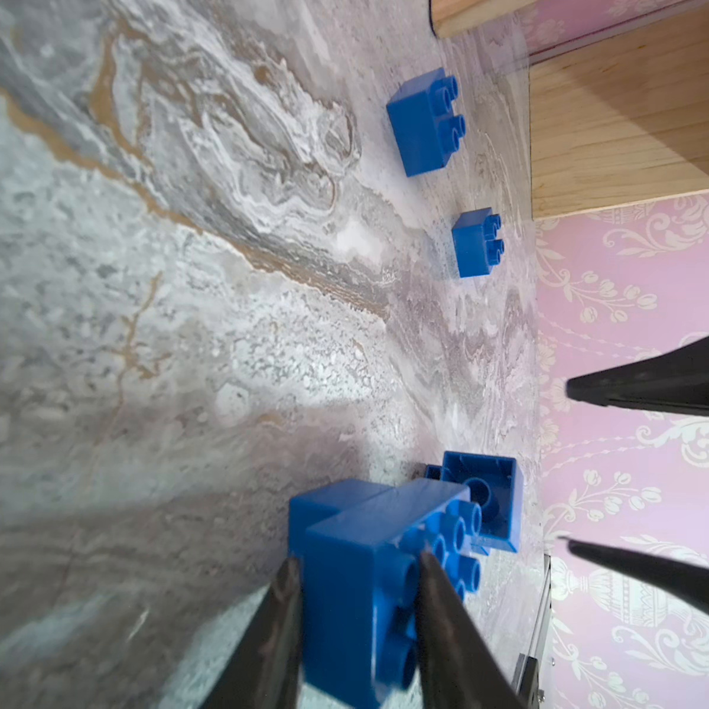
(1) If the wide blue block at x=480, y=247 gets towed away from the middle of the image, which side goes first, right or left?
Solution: right
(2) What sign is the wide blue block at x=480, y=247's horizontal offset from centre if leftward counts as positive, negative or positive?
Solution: negative
